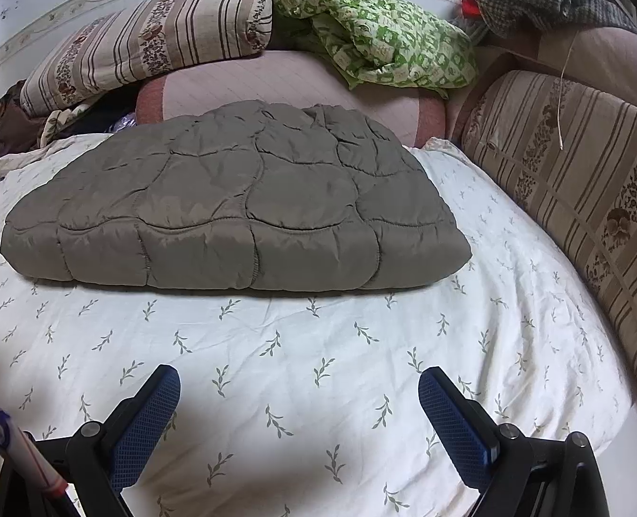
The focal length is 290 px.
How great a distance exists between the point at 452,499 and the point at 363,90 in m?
0.75

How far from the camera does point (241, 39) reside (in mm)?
531

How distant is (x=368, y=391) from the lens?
0.21 meters

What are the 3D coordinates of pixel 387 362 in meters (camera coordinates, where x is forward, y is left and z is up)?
(0.232, -0.060, -0.087)

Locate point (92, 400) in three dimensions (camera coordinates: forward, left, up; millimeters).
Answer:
(161, 183, -111)

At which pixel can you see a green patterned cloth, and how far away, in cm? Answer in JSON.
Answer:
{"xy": [380, 43], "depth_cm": 47.6}

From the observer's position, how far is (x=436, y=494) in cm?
14.8

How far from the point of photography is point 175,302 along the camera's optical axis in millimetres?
254

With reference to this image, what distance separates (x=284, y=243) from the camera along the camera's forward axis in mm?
231

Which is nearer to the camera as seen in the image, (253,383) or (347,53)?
(253,383)

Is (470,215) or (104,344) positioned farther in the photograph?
(470,215)

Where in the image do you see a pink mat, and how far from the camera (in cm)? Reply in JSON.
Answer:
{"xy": [281, 85], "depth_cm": 59.8}

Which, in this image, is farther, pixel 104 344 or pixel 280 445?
pixel 104 344

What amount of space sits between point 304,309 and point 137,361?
15.9cm

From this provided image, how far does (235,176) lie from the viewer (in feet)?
0.83

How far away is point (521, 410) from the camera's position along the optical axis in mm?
186

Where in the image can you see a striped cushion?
(589, 203)

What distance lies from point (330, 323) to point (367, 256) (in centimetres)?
7.0

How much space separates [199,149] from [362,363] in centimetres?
26.3

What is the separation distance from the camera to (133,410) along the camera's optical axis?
0.07 meters
